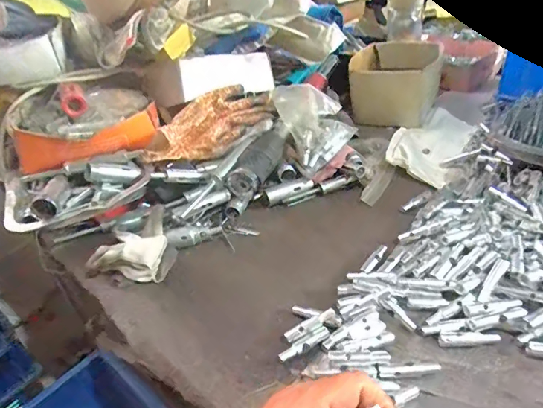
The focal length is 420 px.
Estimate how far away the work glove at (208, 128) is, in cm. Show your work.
Edges: (143, 161), (241, 86)
Physical size ≈ 17.6 cm
Size in pixels = √((241 − 143)² + (161 − 86)²) = 123 px
Distance from the camera = focal length × physical size ÷ size in pixels = 420 × 17.6 ÷ 123 = 60.1 cm
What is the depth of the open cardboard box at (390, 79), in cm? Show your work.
Edges: (348, 79), (440, 79)
Physical size ≈ 16.5 cm
Size in pixels = 440 − 348 = 92 px
Distance from the camera = focal length × physical size ÷ size in pixels = 420 × 16.5 ÷ 92 = 75.3 cm
